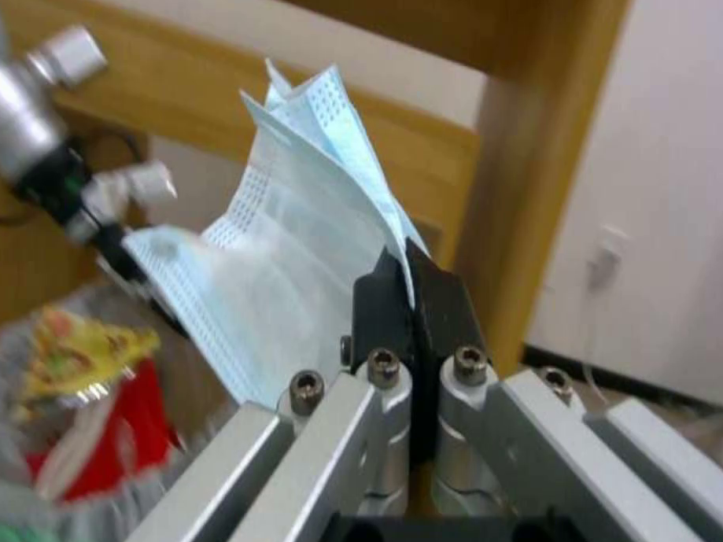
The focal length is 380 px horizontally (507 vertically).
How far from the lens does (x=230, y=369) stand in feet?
0.507

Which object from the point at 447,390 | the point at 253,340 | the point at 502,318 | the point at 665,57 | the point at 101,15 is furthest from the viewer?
the point at 665,57

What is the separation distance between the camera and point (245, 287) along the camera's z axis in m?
0.163

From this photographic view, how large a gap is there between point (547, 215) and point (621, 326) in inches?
39.58

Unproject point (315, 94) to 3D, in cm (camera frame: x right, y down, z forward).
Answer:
(-1.7, -5.1, 14.5)

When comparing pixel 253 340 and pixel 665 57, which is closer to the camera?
pixel 253 340

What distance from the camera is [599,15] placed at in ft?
1.187

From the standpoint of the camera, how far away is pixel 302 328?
0.519 ft

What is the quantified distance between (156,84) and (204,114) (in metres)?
0.050

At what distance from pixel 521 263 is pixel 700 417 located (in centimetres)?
128.3

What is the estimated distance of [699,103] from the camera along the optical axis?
1011 millimetres

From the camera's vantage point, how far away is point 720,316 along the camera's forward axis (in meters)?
1.153

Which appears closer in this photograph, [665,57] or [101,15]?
[101,15]

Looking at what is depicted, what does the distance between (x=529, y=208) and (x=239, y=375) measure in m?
0.373

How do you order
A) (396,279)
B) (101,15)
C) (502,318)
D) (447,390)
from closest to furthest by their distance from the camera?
(447,390) → (396,279) → (101,15) → (502,318)

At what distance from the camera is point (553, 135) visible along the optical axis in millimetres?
402

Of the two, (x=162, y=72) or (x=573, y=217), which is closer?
(x=162, y=72)

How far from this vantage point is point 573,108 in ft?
1.272

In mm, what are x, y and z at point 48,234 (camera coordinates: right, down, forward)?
(-453, -39, 555)

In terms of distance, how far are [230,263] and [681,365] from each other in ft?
5.024

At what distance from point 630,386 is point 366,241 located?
1437mm

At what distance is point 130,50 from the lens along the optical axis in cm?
37.2

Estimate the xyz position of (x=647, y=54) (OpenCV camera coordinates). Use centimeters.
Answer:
(76.1, -43.1, 98.9)
